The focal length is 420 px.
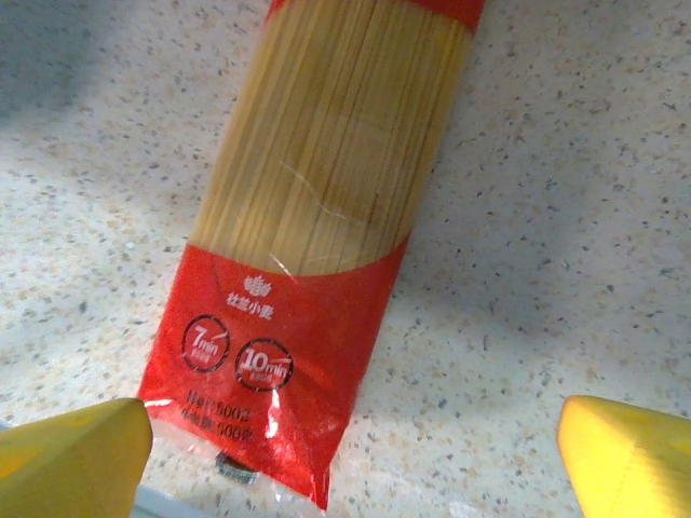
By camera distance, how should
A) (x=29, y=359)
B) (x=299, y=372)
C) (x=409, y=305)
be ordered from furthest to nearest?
(x=29, y=359), (x=409, y=305), (x=299, y=372)

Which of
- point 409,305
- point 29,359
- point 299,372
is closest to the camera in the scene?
point 299,372

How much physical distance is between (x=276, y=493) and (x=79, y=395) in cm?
10.0

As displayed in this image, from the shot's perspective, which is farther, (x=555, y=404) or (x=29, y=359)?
(x=29, y=359)

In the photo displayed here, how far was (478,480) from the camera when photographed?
6.47 inches

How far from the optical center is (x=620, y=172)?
0.545 feet

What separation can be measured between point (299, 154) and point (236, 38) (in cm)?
8.0

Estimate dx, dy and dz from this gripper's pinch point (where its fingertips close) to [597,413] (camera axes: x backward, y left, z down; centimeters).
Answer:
(1.3, -4.7, -0.6)

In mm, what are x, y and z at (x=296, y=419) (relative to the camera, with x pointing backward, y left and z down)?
(-151, 18, 56)

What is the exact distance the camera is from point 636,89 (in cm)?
16.8

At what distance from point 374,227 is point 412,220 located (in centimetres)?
1.7

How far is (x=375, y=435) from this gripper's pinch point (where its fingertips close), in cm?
8.6

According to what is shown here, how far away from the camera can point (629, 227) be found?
164mm

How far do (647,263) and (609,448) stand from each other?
0.114m

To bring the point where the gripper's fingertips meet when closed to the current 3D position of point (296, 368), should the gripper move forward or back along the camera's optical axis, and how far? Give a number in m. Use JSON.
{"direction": "forward", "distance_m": 0.057}

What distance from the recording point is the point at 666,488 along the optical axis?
0.064 meters

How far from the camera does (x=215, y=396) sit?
152mm

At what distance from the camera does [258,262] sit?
0.505 feet

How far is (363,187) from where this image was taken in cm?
15.3

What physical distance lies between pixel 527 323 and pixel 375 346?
0.061 meters

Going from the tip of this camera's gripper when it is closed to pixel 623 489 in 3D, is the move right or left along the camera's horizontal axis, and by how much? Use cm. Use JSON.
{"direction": "right", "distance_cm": 4.7}

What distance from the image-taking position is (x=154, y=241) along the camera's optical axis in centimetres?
19.0

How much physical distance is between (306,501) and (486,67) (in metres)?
0.195

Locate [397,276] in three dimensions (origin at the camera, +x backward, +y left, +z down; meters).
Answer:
(-0.175, -0.021, 0.006)

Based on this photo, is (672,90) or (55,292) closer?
(672,90)

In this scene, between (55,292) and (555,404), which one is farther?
(55,292)

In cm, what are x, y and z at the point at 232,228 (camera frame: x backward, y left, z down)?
(-15.9, 4.3, -1.3)
